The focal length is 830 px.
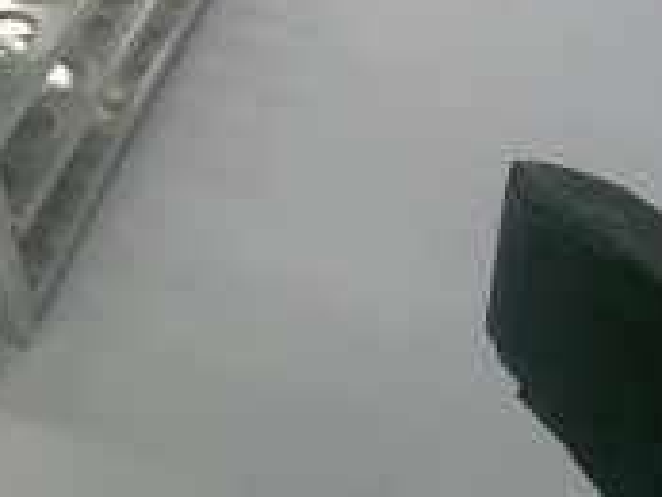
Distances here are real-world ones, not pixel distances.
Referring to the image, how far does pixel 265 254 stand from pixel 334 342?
0.036 meters

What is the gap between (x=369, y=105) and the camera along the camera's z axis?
0.306m

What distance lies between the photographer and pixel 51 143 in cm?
21.2

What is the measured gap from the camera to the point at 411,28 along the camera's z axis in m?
0.341

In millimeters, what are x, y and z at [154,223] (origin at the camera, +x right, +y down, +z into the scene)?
(-55, -8, 255)

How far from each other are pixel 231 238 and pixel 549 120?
127 mm

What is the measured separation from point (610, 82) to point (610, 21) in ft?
0.137

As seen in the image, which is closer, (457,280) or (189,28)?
(457,280)

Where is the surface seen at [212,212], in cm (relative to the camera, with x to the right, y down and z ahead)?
(-3.8, -1.2, 26.1)

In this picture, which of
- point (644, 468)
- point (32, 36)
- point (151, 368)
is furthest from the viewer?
point (151, 368)

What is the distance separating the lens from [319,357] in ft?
0.757

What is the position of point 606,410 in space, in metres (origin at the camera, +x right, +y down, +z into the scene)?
(0.027, 0.016, 0.089)

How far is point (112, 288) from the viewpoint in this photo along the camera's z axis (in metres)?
0.236

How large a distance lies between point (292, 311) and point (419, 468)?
2.18 inches

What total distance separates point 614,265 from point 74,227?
0.179 m

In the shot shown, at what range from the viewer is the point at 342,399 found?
0.223m

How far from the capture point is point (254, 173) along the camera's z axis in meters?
0.275

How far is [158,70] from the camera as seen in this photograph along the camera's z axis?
11.22 inches

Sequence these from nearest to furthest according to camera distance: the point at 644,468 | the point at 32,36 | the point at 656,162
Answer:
1. the point at 644,468
2. the point at 32,36
3. the point at 656,162

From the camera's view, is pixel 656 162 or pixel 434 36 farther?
pixel 434 36

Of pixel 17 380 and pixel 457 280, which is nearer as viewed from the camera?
pixel 17 380

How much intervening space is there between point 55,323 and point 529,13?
0.773 ft

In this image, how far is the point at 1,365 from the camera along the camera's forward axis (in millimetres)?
215
